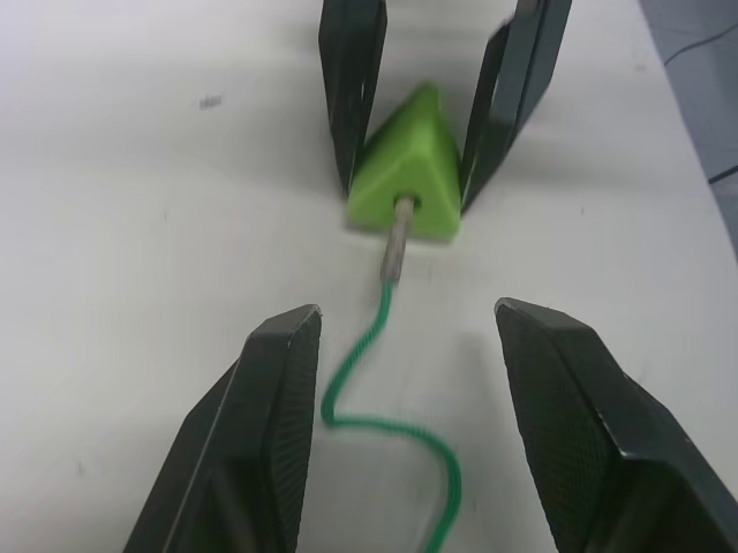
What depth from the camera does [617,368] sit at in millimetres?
66

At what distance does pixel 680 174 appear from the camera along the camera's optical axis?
140mm

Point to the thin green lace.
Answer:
(386,425)

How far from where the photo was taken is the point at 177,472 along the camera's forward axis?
0.06 m

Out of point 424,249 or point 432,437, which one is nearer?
point 432,437

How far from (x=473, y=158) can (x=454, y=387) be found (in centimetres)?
5.7

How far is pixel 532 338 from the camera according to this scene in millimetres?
78

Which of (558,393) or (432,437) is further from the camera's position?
(432,437)

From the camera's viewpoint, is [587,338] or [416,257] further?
[416,257]

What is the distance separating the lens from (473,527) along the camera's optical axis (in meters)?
0.09

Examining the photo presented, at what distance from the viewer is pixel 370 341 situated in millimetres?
108

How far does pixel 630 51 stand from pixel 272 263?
0.16 meters

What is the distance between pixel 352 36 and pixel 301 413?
87 millimetres

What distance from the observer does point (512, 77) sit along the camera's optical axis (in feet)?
0.35

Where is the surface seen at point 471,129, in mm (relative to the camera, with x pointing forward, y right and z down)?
(115, 26, -37)

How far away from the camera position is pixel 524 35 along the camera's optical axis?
10.4cm

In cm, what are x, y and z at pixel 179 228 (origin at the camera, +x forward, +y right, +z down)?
(12.1, -5.1, -1.2)

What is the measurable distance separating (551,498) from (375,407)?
4.1 centimetres
